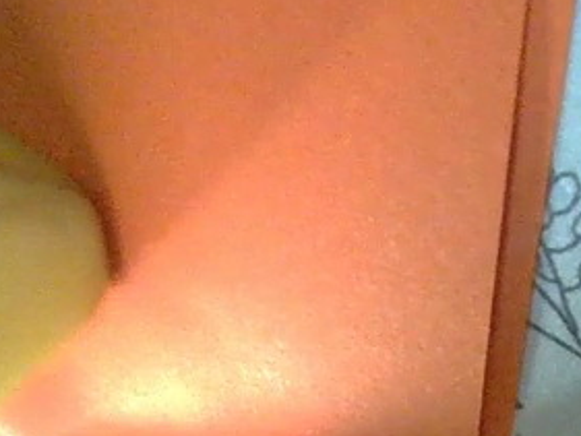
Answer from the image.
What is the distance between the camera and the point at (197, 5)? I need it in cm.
The camera is 7.2 cm from the point at (197, 5).

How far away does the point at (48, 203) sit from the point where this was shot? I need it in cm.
That's 8.9 cm.

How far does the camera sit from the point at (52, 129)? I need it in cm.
It's about 9.5 cm away.

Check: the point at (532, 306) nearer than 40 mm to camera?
No.

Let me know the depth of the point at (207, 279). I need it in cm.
It's about 8.6 cm away.

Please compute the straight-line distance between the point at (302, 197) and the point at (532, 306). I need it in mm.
Best guess: 23 mm.

